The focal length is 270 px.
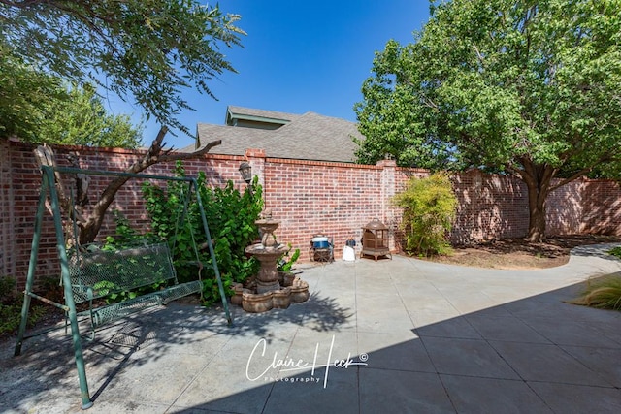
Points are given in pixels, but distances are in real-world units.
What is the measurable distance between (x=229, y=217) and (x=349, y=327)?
250cm

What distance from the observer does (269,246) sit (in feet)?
13.7

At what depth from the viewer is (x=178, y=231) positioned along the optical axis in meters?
4.30

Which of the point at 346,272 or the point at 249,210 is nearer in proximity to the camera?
the point at 249,210

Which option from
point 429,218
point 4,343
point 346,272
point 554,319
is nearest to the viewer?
point 4,343

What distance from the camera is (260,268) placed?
13.8 ft

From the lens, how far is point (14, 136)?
13.5 feet

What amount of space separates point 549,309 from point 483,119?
4468mm

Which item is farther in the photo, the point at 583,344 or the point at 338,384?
the point at 583,344

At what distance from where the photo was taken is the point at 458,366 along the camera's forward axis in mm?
2564

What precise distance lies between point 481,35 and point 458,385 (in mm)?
9297

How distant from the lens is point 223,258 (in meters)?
4.15

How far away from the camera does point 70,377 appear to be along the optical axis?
240 centimetres

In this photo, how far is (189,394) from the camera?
85.7 inches

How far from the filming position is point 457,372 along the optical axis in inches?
96.9

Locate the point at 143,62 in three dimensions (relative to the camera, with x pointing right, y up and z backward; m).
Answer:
(-2.64, 2.28, -4.24)

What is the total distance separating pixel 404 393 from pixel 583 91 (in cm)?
830

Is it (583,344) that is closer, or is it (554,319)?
(583,344)

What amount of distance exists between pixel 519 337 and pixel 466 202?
7.16m

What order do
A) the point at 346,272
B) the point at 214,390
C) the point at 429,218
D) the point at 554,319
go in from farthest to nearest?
1. the point at 429,218
2. the point at 346,272
3. the point at 554,319
4. the point at 214,390

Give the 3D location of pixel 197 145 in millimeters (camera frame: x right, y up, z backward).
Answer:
(-5553, 3003, -13219)

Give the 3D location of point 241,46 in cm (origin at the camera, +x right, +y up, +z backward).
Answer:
(-108, 250, -418)

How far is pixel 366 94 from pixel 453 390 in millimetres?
9230
